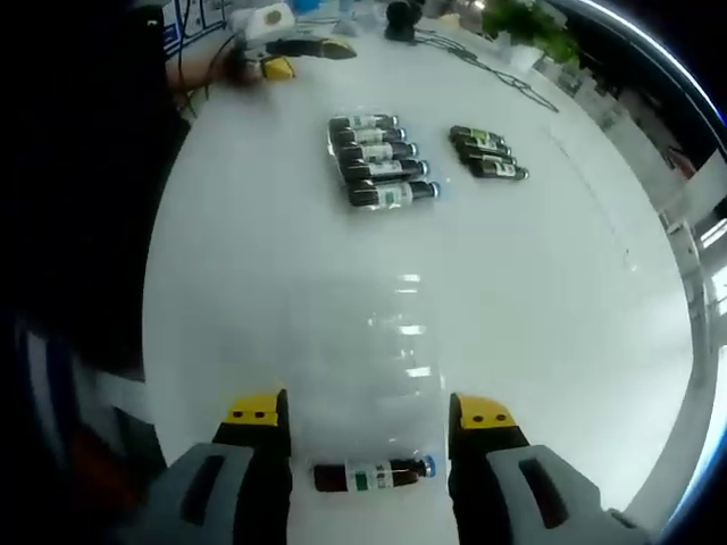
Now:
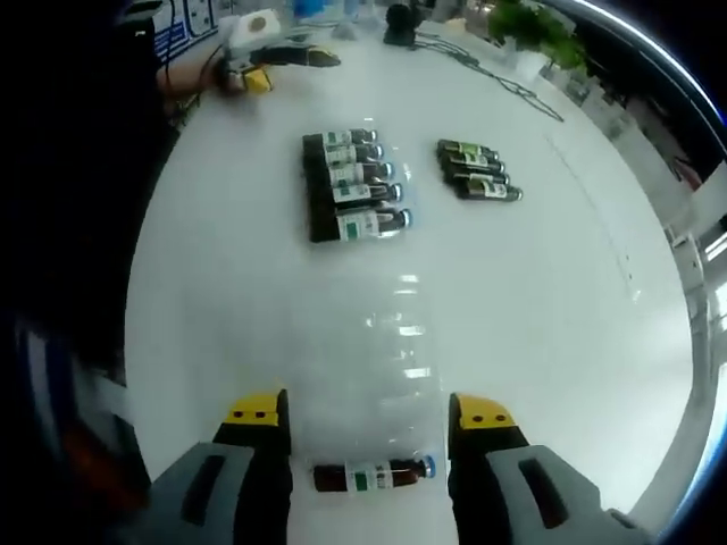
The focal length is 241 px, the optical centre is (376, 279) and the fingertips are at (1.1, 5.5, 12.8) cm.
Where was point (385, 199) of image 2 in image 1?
[414, 173]
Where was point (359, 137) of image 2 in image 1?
[382, 122]
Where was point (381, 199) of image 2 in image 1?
[411, 173]
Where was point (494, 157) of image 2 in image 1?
[501, 142]
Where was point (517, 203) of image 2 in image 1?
[524, 182]
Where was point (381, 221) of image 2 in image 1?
[414, 191]
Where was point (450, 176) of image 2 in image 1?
[465, 157]
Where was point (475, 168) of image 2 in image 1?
[486, 151]
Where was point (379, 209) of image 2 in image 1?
[411, 181]
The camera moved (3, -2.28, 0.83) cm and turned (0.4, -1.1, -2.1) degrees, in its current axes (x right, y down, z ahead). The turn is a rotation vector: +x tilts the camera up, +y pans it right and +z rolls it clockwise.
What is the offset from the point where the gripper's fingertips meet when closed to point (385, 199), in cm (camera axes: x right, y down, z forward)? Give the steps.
In image 1: (414, 173)
Lens distortion: too large to triangulate
Depth: about 16.6 cm
Right of the camera: about 0.7 cm
Down from the camera: about -5.8 cm
Offset = (right, down, depth) - fingertips = (0.7, -5.8, 16.6) - (1.1, 5.5, 12.8) = (-0.4, -11.3, 3.8) cm
Is that point where the fingertips would close? no
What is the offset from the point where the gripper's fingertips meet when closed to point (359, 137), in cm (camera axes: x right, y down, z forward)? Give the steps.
In image 1: (382, 122)
Lens distortion: too large to triangulate
Depth: about 18.5 cm
Right of the camera: about -1.5 cm
Down from the camera: about -12.5 cm
Offset = (right, down, depth) - fingertips = (-1.5, -12.5, 18.5) - (1.1, 5.5, 12.8) = (-2.6, -18.0, 5.7) cm
Is that point where the fingertips would close? no
